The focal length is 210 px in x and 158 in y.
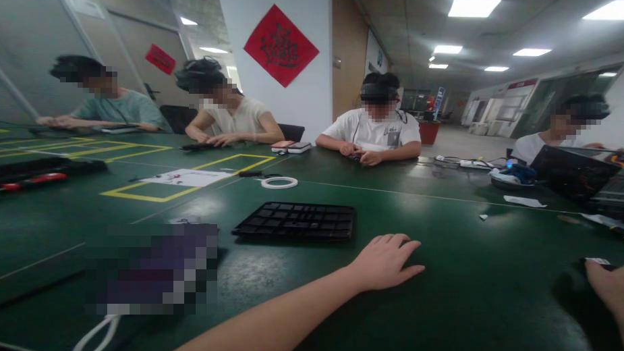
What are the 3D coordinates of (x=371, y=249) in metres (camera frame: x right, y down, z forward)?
(0.094, 0.159, 0.313)

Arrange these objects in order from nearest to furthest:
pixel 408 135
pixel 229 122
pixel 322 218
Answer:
1. pixel 322 218
2. pixel 408 135
3. pixel 229 122

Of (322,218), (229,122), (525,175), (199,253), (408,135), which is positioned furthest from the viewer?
(229,122)

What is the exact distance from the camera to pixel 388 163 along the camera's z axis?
1084 mm

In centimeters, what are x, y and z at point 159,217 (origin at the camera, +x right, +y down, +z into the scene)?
(-30.1, 12.0, 51.1)

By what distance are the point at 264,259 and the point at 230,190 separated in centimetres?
38.6

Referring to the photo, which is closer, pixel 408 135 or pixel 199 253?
pixel 199 253

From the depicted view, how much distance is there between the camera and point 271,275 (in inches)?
13.12

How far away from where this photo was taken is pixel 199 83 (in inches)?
52.87

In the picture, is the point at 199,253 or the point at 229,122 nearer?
the point at 199,253

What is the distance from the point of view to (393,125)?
121.3 cm

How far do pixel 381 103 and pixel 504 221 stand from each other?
0.98 metres

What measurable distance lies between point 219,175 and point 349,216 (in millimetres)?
580

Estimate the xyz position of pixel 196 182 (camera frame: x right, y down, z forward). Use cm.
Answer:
(-35.8, 3.6, 80.1)

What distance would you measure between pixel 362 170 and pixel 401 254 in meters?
0.70

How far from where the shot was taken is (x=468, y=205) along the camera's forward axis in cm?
53.3

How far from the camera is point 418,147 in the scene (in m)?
1.06

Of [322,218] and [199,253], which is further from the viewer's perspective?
[322,218]

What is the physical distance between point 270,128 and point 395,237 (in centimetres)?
131.8

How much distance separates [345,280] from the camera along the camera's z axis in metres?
0.25

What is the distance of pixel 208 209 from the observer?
57.0 centimetres

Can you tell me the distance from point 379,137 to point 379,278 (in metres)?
1.15

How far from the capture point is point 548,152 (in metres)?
0.71
